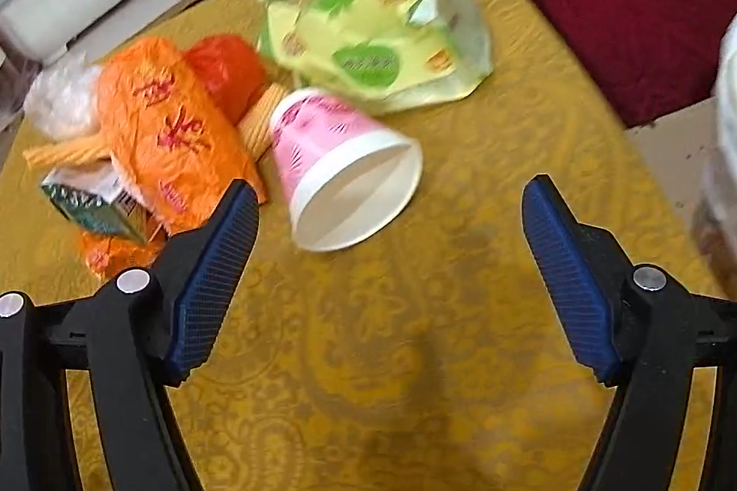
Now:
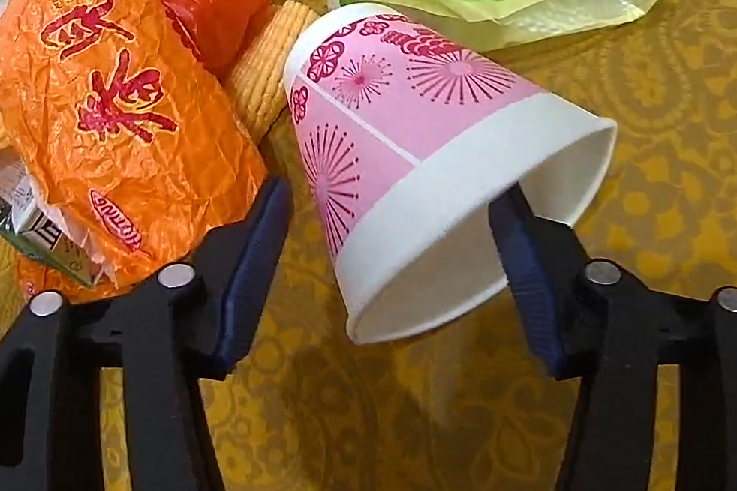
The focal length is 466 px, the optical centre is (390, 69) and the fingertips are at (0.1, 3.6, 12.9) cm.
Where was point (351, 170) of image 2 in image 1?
[298, 162]
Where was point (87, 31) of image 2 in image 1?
[161, 94]
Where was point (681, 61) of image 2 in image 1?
[491, 119]
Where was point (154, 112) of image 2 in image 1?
[200, 139]
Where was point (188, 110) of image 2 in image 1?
[218, 139]
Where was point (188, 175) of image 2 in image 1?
[217, 172]
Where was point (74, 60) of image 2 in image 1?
[154, 109]
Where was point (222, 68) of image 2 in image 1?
[235, 120]
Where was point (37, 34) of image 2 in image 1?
[129, 93]
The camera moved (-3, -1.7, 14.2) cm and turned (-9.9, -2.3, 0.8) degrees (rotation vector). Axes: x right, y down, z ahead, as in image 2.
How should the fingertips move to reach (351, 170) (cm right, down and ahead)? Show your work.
Same point in image 1: (298, 162)
Lens distortion: small
Without the rotation = (298, 162) rotated by (9.9, 2.3, -0.8) degrees = (320, 81)
Shift in y = 81 - 170 = -89 px
Pixels from centre = 81 - 69 = 12 px
Depth = (focal length * move down - pixels from centre * move ahead) / shift = (466 * (-1.7) - 12 * 14.2) / (-89) = (-792.2 - 170.4) / (-89) = -962.6 / (-89) = 10.8 cm
Right of the camera = (x - centre x) * depth / focal length = (351 - 390) * 10.8 / 466 = -0.9 cm
Down from the camera = (y - centre y) * depth / focal length = (170 - 69) * 10.8 / 466 = 2.3 cm
From the fingertips = (right, down, depth) - fingertips = (-0.9, 2.3, 10.8) - (0.1, 3.6, 12.9) = (-1.0, -1.3, -2.1) cm
Between the fingers? maybe
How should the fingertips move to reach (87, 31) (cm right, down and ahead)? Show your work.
Same point in image 1: (161, 94)
Lens distortion: too large to triangulate
Estimated depth: about 14.2 cm
Right of the camera: about -11.0 cm
Down from the camera: about -1.4 cm
From the fingertips = (right, down, depth) - fingertips = (-11.0, -1.4, 14.2) - (0.1, 3.6, 12.9) = (-11.1, -5.0, 1.3) cm
Between the fingers? no
